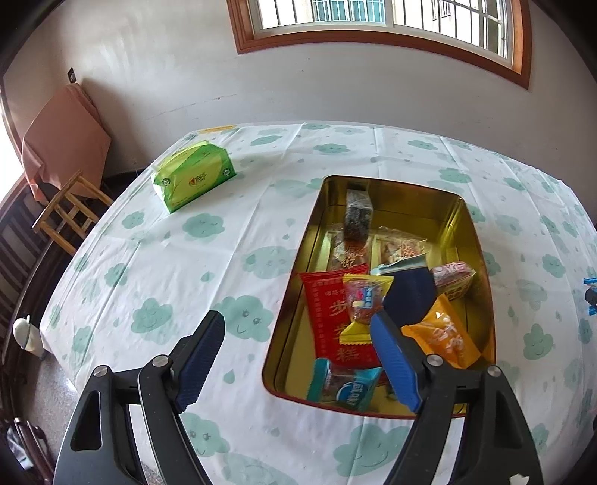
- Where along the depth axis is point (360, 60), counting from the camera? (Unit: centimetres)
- 75.4 cm
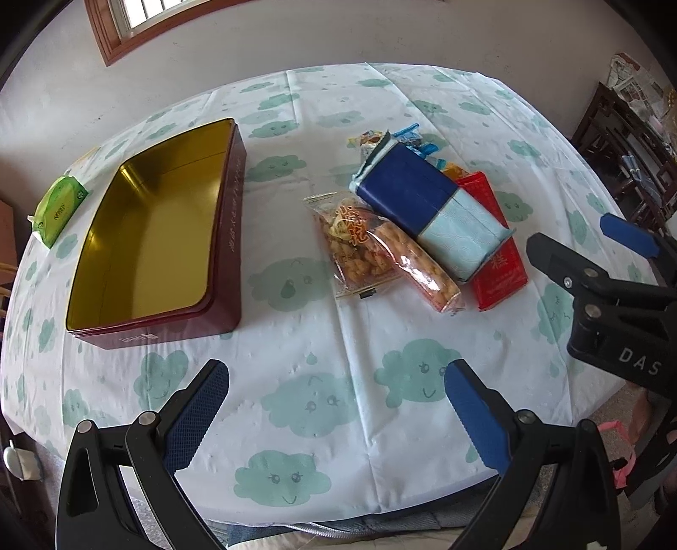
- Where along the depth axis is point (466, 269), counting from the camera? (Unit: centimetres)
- 16.5 cm
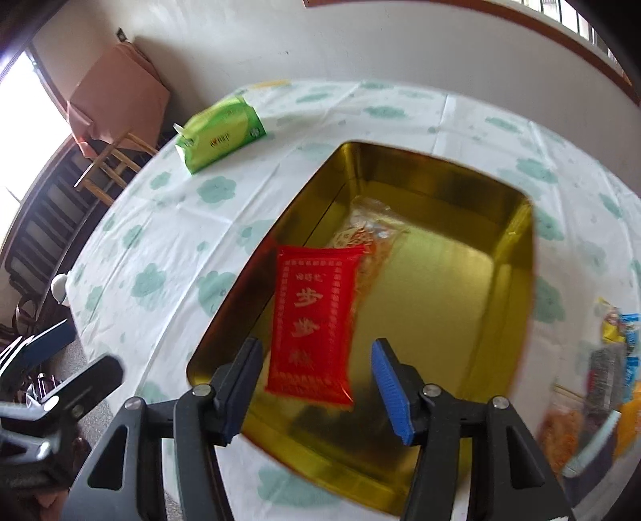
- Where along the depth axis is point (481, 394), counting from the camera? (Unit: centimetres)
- 12.3 cm
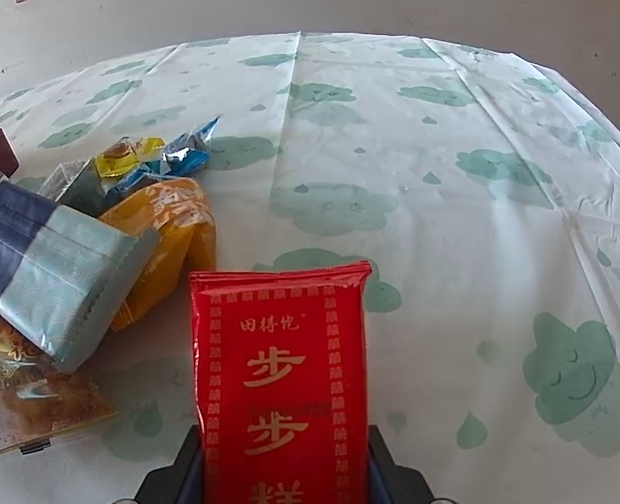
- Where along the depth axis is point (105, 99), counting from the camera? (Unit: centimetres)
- 36.6 cm
